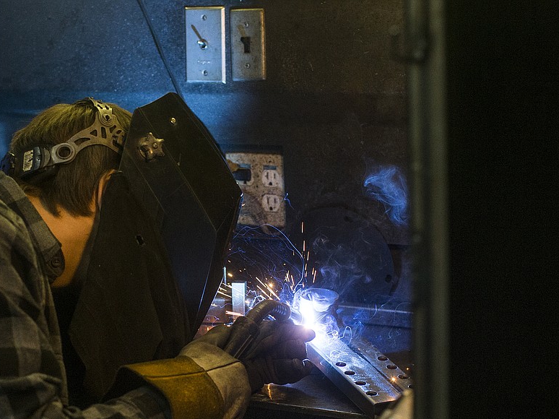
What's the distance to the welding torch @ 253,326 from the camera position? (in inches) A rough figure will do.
55in
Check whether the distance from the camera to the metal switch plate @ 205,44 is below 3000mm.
Yes
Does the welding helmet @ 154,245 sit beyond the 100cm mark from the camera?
Yes
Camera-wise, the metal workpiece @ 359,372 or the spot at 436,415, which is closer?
The spot at 436,415
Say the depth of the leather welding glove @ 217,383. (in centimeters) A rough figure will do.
129cm
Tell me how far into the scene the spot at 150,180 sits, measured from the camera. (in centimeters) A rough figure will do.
136cm
